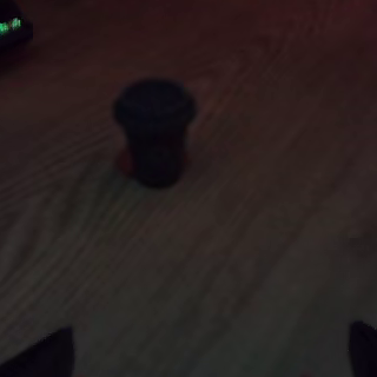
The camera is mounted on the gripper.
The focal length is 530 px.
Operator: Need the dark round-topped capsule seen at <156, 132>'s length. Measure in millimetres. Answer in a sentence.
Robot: The physical length of the dark round-topped capsule seen at <156, 132> comes to roughly 47 mm.
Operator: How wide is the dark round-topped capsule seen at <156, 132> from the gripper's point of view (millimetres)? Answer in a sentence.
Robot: In reality, the dark round-topped capsule seen at <156, 132> is 29 mm wide.
